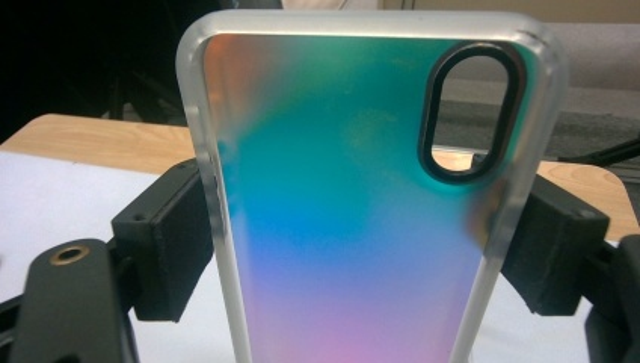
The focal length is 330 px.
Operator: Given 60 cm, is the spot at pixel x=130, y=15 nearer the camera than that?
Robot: No
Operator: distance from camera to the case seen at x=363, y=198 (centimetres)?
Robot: 8.2 cm
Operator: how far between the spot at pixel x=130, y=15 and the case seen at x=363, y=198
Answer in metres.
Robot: 1.460 m
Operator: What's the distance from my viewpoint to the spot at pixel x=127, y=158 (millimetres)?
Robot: 440 mm
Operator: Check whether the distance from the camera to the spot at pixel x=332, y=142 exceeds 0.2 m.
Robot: No
